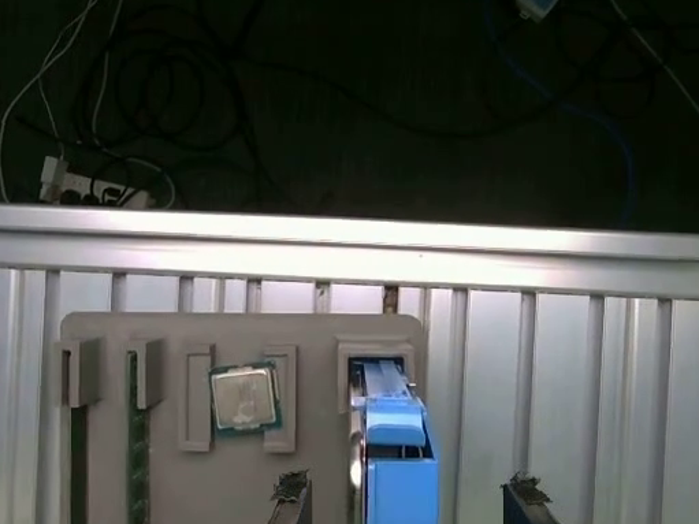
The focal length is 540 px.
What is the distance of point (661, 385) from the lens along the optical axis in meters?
0.309

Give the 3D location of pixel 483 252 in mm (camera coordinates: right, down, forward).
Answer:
(78, -5, 314)

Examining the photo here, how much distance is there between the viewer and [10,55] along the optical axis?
1.163 metres

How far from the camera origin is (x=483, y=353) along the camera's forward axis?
31.0 centimetres

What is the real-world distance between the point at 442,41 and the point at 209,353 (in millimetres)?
1016

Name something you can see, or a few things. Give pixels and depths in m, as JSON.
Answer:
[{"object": "memory stick", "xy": [136, 427], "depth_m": 0.284}, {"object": "tray", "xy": [173, 344], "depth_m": 0.302}, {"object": "chip", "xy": [246, 398], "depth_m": 0.291}, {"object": "disk", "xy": [400, 480], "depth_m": 0.152}]

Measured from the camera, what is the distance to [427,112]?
1131 millimetres

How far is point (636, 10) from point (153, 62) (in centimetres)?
101.3

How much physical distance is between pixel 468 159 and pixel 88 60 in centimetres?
82.8

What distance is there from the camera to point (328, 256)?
314 mm

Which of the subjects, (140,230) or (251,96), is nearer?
(140,230)

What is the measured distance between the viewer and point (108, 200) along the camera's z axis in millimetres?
1115

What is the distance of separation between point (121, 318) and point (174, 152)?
905mm

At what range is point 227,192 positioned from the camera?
44.54 inches

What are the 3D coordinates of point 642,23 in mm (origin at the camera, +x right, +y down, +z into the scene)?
(609, -495, 1133)

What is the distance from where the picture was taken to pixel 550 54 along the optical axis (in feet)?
3.719

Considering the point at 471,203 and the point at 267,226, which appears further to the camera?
the point at 471,203
